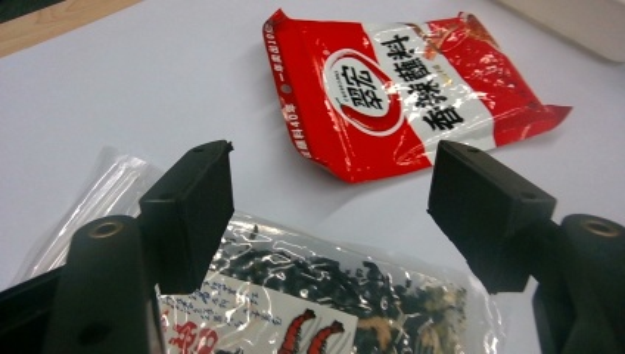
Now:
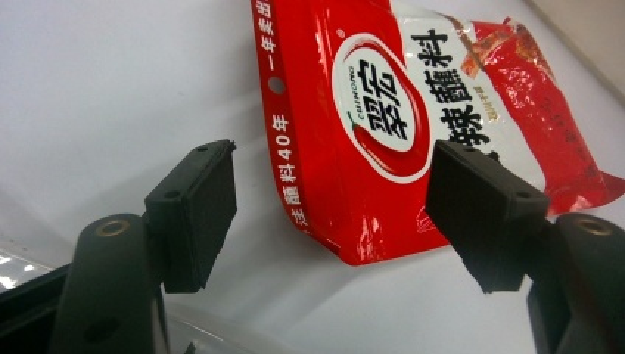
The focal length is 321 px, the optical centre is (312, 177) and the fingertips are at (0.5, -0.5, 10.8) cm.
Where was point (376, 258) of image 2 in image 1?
[365, 178]
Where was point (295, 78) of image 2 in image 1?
[298, 83]
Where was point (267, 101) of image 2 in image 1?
[281, 97]
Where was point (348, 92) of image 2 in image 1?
[335, 86]
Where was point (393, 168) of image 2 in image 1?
[372, 127]
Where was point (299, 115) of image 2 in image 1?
[303, 103]
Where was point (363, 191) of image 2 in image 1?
[351, 142]
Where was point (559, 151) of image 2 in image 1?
[504, 96]
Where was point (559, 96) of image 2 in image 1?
[503, 58]
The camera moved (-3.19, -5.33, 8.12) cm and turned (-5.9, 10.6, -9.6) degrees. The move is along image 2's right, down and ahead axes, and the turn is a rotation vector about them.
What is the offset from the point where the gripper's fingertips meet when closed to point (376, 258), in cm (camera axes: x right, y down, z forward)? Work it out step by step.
In image 1: (365, 178)
Lens distortion: small
Corrected for the turn = (365, 178) rotated by (5.9, -10.6, 9.6) degrees = (307, 149)
Parallax in y = 149 - 258 = -109 px
Pixels from centre = 149 - 177 = -28 px
Depth = (focal length · move down - pixels from centre · move ahead) / parallax = (321 · (-5.33) - (-28) · 8.12) / (-109) = (-1710.93 - (-227.36)) / (-109) = -1483.57 / (-109) = 13.6 cm
Right of the camera = (x - centre x) · depth / focal length = (376 - 312) · 13.6 / 321 = 2.7 cm
Down from the camera = (y - centre y) · depth / focal length = (258 - 177) · 13.6 / 321 = 3.4 cm
Offset = (right, down, depth) - fingertips = (2.7, 3.4, 13.6) - (0.5, -0.5, 10.8) = (2.2, 3.9, 2.8) cm
Would closing now pinch that exact spot? no
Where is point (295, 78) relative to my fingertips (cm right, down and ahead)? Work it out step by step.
In image 1: (298, 83)
Lens distortion: small
Corrected for the turn = (298, 83) rotated by (5.9, -10.6, 9.6) degrees = (256, 37)
Parallax in y = 37 - 78 = -41 px
Pixels from centre = 37 - 177 = -140 px
Depth = (focal length · move down - pixels from centre · move ahead) / parallax = (321 · (-5.33) - (-140) · 8.12) / (-41) = (-1710.93 - (-1136.8)) / (-41) = -574.13 / (-41) = 14.0 cm
Right of the camera = (x - centre x) · depth / focal length = (295 - 312) · 14.0 / 321 = -0.7 cm
Down from the camera = (y - centre y) · depth / focal length = (78 - 177) · 14.0 / 321 = -4.3 cm
Offset = (right, down, depth) - fingertips = (-0.7, -4.3, 14.0) - (0.5, -0.5, 10.8) = (-1.2, -3.8, 3.2) cm
Would closing now pinch that exact spot? no
